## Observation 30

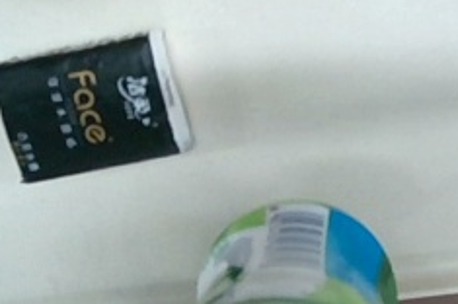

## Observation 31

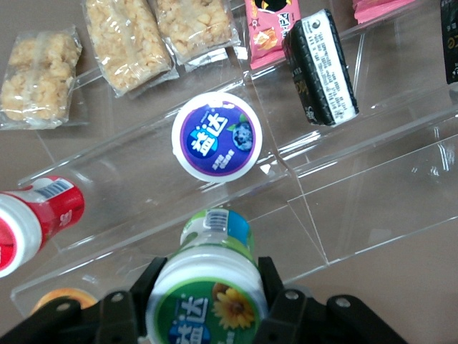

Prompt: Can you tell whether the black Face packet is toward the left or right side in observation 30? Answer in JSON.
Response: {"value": "left"}

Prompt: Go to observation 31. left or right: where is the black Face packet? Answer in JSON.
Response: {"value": "right"}

